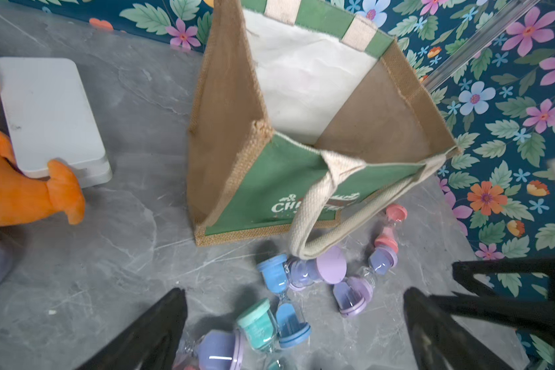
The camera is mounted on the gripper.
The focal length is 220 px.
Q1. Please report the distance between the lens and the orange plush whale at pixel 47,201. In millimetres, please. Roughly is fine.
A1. 215 mm

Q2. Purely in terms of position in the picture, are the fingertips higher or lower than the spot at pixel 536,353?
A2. Higher

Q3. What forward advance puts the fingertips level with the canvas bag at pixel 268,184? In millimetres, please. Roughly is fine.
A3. 100 mm

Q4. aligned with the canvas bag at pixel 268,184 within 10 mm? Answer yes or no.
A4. No

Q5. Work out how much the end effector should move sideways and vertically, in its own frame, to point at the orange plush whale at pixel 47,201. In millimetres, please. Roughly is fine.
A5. Left 244 mm / down 32 mm

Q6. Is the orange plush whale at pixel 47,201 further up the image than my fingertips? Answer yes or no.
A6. Yes

